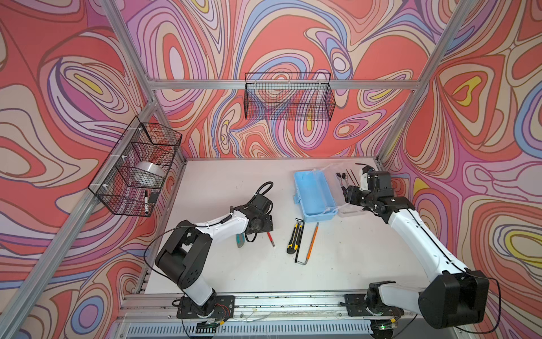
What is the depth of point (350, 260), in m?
0.863
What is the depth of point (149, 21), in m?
0.752
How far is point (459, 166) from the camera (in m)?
0.743
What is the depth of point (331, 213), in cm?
92.9
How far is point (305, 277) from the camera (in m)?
0.829
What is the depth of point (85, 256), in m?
0.612
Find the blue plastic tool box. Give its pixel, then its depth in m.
(315, 202), 1.041 m
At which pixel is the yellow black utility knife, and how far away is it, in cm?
(293, 245), 88.7 cm
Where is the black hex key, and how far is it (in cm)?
(302, 228), 94.7 cm
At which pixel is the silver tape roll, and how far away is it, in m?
(144, 167), 0.749 m
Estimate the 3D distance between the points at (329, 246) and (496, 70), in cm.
80.6
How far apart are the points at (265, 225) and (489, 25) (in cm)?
99.0
